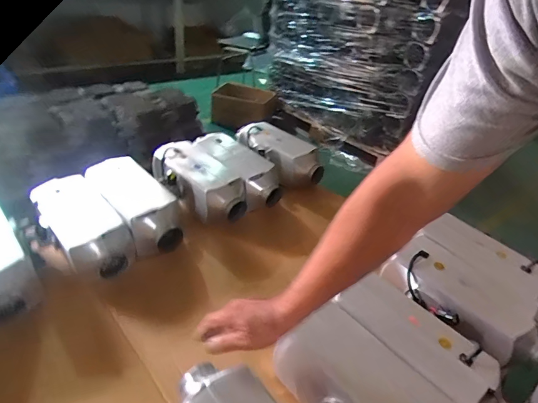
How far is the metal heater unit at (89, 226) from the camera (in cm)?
91.2
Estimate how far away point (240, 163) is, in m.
1.157
